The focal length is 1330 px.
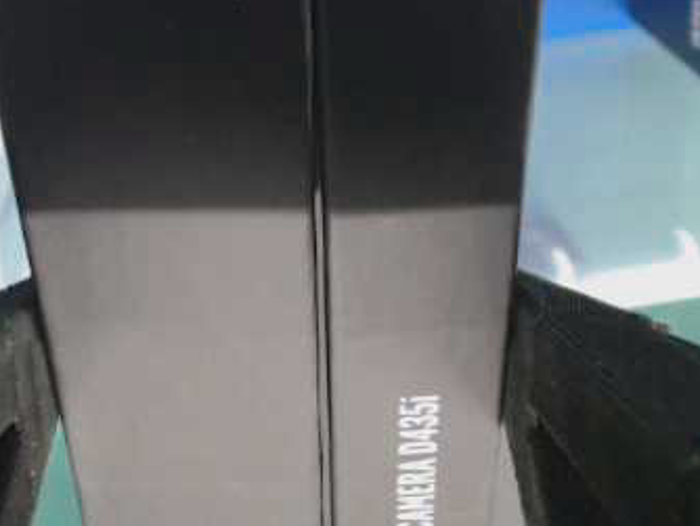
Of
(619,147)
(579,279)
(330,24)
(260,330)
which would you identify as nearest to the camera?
(330,24)

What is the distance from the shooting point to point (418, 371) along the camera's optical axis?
6.01 inches

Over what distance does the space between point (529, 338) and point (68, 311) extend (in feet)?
0.166

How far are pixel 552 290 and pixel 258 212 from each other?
3.7cm

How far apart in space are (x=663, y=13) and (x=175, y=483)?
28.1cm

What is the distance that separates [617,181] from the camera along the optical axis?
353 millimetres

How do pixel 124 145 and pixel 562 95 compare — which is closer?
pixel 124 145

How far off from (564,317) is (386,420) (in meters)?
0.027

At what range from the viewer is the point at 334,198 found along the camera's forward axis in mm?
137

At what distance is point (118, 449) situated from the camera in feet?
0.518

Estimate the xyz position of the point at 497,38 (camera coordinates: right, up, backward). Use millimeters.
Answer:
(14, 21, -126)

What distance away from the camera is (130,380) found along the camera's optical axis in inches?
5.96

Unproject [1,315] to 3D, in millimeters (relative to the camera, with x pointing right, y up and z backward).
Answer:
(-37, -6, -140)

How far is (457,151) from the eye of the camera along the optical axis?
0.441 ft

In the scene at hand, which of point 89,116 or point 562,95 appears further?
point 562,95

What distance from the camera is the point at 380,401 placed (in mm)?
155

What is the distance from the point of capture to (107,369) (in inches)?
5.91

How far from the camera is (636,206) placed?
341 millimetres

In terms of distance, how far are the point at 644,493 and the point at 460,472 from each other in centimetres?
4.9

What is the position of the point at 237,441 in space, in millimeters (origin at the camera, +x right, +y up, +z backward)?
(-13, -21, -158)

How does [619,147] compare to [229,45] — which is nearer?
[229,45]

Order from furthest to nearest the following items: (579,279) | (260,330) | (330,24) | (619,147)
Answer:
(619,147) > (579,279) > (260,330) > (330,24)
